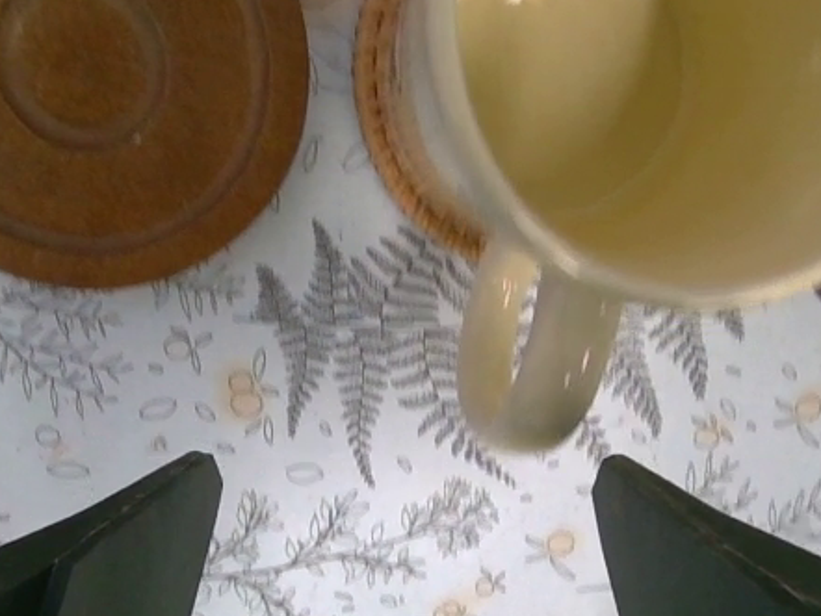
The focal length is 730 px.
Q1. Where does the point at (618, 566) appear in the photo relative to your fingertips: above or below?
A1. In the photo, the point at (618, 566) is below the fingertips.

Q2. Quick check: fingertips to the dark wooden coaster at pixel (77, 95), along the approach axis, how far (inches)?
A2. Approximately 3.3in.

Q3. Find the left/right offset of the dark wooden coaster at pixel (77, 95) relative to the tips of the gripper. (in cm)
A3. It comes to 8.0cm to the left.

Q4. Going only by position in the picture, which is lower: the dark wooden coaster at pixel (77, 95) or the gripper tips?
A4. The gripper tips are lower in the picture.

